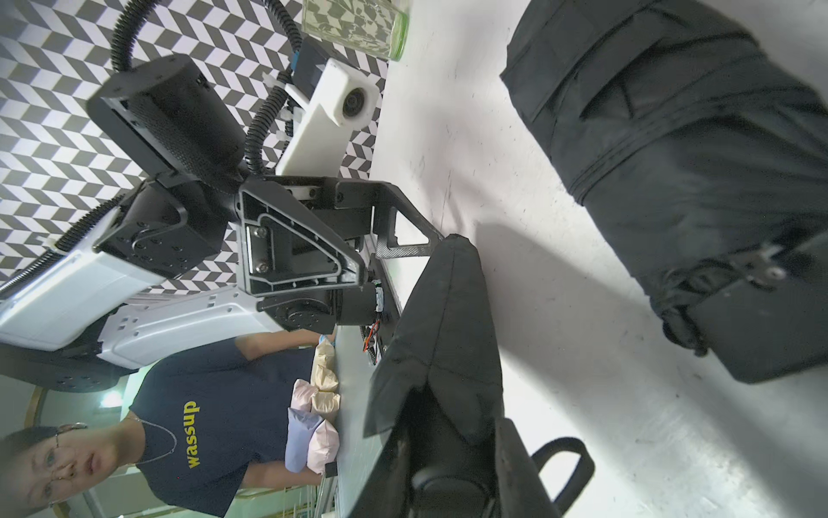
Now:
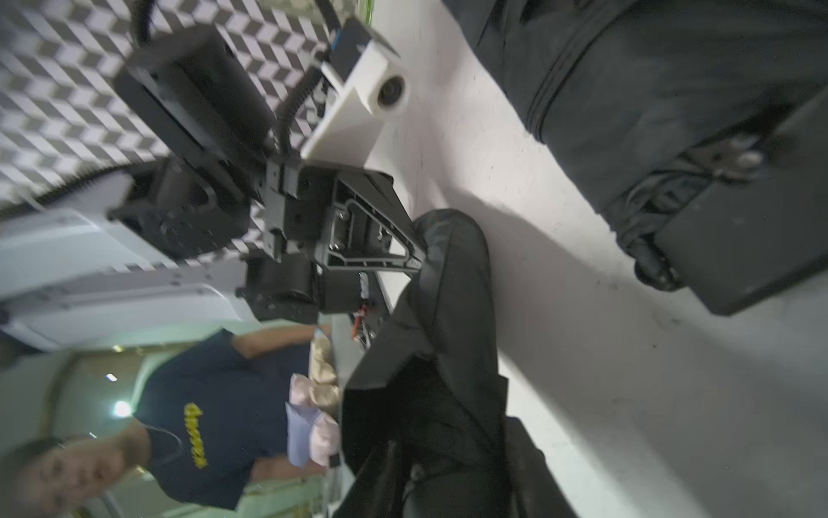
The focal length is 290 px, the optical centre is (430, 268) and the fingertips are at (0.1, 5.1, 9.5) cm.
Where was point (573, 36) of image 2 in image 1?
[626, 138]
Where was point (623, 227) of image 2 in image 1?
[659, 296]
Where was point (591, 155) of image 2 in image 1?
[633, 232]
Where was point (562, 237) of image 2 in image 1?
[599, 276]
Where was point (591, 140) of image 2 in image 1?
[635, 222]
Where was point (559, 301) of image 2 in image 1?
[587, 341]
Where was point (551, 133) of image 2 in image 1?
[594, 204]
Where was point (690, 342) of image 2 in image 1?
[710, 398]
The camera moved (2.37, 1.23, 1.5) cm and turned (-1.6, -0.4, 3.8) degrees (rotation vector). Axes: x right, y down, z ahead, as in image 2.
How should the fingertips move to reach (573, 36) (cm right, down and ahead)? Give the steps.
Match in image 1: (626, 138)
Lens distortion: small
With the camera's turn undone = (626, 138) rotated by (1.6, 0.4, -3.8) degrees = (622, 114)
Disparity in y = 114 - 36 = 78 px
Pixels from centre = 114 - 268 = -154 px
Depth = (focal length * move down - pixels from centre * move ahead) / disparity = (290 * 1.23 - (-154) * 1.5) / 78 = (356.7 - (-231)) / 78 = 587.7 / 78 = 7.5 cm
Right of the camera ~ 3.7 cm
Down from the camera ~ -5.7 cm
From the fingertips = (right, down, depth) - fingertips = (3.7, -5.7, 7.5) - (0.1, 5.1, 9.5) = (3.6, -10.8, -2.0) cm
Would the fingertips close on that exact spot? no
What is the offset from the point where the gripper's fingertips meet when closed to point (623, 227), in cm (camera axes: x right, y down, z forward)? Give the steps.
Match in image 1: (659, 296)
Lens distortion: small, but non-square pixels can throw off triangulation
Depth ~ 7.7 cm
Right of the camera = (x - centre x) * depth / focal length = (623 - 430) * 7.7 / 290 = 5.1 cm
Down from the camera = (y - centre y) * depth / focal length = (227 - 268) * 7.7 / 290 = -1.1 cm
From the fingertips = (right, down, depth) - fingertips = (5.1, -1.1, 7.7) - (0.1, 5.1, 9.5) = (5.0, -6.2, -1.8) cm
Would the fingertips close on that exact spot? no
